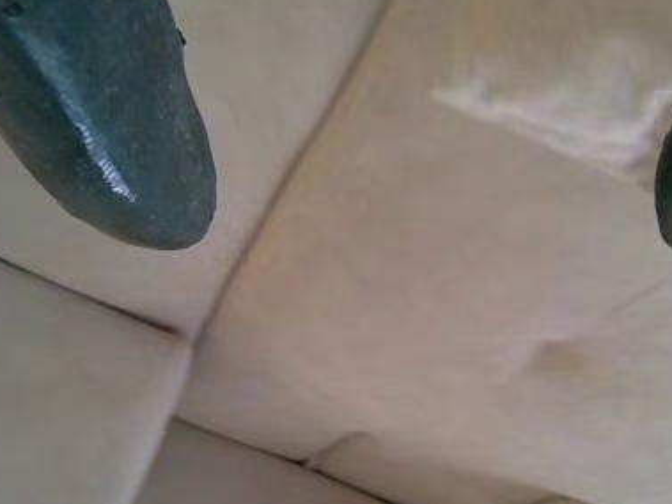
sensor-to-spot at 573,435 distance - 802 mm
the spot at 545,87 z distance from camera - 266 mm
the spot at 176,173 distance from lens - 88 mm
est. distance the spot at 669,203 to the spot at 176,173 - 69 mm
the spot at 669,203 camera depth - 102 mm
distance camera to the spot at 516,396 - 777 mm
